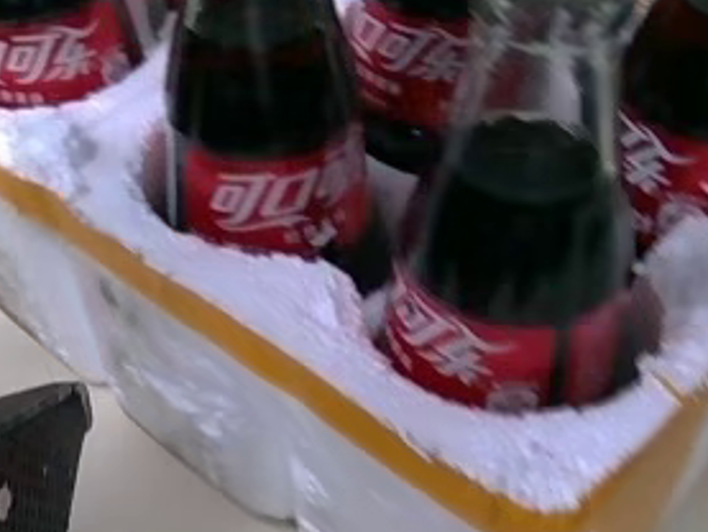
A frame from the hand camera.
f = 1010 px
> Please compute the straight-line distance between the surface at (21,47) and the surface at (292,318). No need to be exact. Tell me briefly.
Estimated: 0.12 m.
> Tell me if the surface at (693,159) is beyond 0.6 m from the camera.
nope
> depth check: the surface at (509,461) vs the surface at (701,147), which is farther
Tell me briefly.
That's the surface at (701,147).
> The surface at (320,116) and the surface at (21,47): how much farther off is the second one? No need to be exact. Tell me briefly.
My estimate is 0.05 m.
